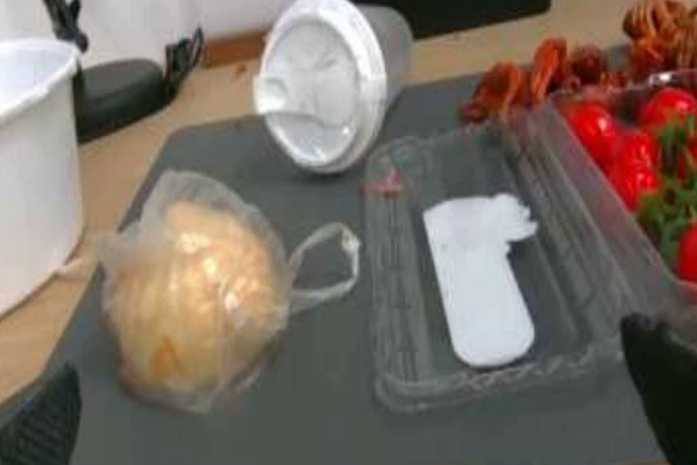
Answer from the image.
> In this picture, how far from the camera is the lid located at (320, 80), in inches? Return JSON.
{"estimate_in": 16.8}
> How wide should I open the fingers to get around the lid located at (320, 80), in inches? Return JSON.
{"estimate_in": 3.4}
